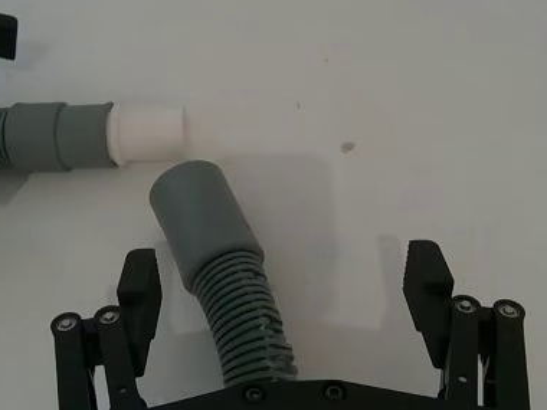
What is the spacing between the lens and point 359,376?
16.5cm

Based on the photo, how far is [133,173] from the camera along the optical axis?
0.204m

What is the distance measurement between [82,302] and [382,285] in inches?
3.76

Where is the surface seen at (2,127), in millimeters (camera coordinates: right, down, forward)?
(-95, -27, 195)

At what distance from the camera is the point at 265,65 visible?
0.739 ft

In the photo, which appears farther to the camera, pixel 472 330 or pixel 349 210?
pixel 349 210

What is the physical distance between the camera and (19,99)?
0.733 feet

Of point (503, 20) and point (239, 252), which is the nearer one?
point (239, 252)

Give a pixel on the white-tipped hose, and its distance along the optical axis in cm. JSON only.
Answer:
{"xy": [53, 135], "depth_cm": 19.3}

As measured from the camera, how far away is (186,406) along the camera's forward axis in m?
0.113

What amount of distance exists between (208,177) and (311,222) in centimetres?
4.0

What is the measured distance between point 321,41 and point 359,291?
108mm

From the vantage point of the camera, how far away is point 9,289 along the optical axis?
184 millimetres

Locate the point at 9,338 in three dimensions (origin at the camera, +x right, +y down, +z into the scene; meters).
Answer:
(-0.083, 0.042, 0.176)

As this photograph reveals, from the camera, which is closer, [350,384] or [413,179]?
[350,384]

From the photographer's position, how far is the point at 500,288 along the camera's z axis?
176mm

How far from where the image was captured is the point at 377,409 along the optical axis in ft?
0.368

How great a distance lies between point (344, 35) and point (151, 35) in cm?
8.1
